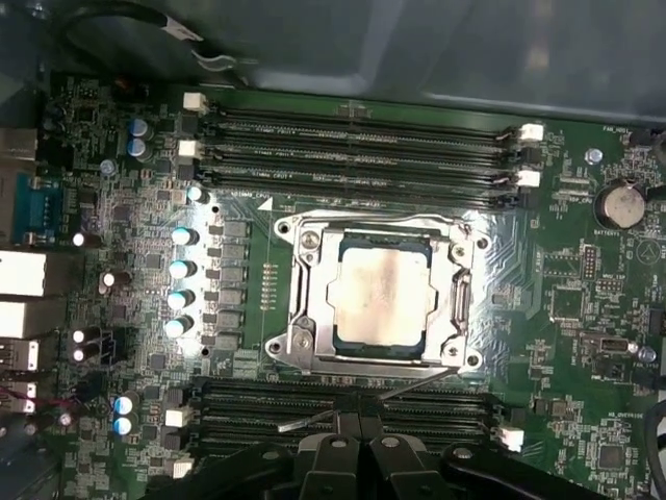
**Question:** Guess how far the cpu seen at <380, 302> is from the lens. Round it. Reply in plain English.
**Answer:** From the viewpoint of this photo, the cpu seen at <380, 302> is 19 cm away.

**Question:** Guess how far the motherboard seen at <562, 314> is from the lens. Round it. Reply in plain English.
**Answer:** From the viewpoint of this photo, the motherboard seen at <562, 314> is 20 cm away.

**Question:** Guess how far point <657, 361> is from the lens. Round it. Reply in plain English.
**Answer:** From the viewpoint of this photo, point <657, 361> is 20 cm away.

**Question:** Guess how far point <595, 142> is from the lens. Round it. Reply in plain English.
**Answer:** From the viewpoint of this photo, point <595, 142> is 20 cm away.

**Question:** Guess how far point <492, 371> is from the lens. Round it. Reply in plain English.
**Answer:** From the viewpoint of this photo, point <492, 371> is 20 cm away.

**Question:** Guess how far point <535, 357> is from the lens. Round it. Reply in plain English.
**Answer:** From the viewpoint of this photo, point <535, 357> is 20 cm away.

